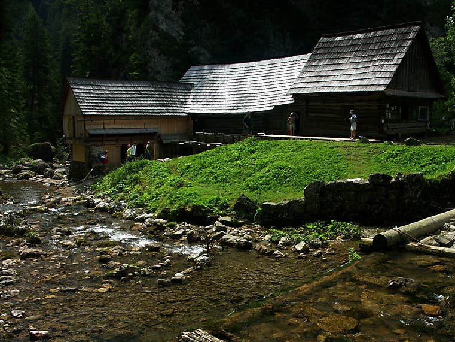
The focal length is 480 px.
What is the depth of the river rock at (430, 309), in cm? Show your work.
Endpoints: (420, 309), (441, 311)
Actual size ≈ 39.3 cm
Size in pixels = sqrt((441 - 420)^2 + (311 - 309)^2) = 21 px
Depth = focal length * actual size / size in pixels = 480 * 39.3 / 21 = 898.3 cm
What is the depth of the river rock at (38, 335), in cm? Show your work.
Endpoints: (29, 335), (49, 334)
Actual size ≈ 34.9 cm
Size in pixels = sqrt((49 - 29)^2 + (335 - 334)^2) = 20 px
Depth = focal length * actual size / size in pixels = 480 * 34.9 / 20 = 837.6 cm
